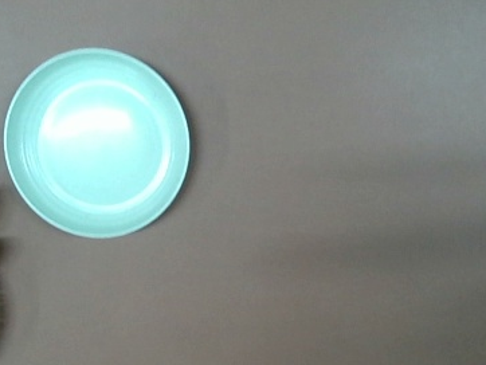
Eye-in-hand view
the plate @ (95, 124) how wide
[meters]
I'd say 0.197 meters.
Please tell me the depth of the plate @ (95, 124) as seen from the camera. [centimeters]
Approximately 56.7 centimeters.
